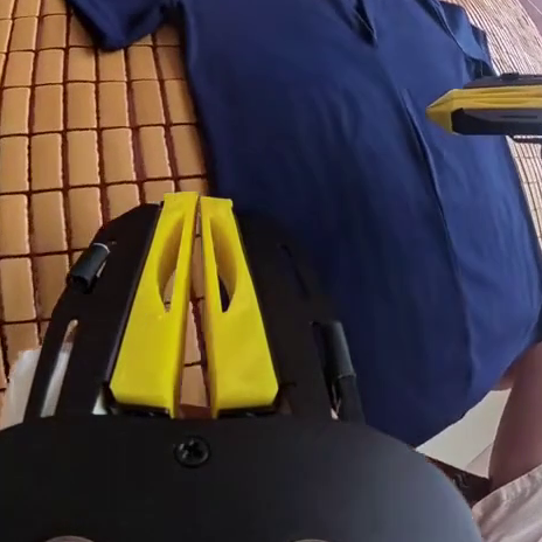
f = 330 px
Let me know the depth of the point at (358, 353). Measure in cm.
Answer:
Roughly 23.8 cm.
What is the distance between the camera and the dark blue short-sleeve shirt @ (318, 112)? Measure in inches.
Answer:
Roughly 9.7 in.
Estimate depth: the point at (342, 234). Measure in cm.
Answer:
Roughly 24.3 cm.
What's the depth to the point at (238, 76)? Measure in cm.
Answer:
Roughly 22.1 cm.
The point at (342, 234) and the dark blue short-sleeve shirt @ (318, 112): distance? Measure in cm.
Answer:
Roughly 10.0 cm.
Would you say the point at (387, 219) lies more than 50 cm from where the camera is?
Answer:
No.
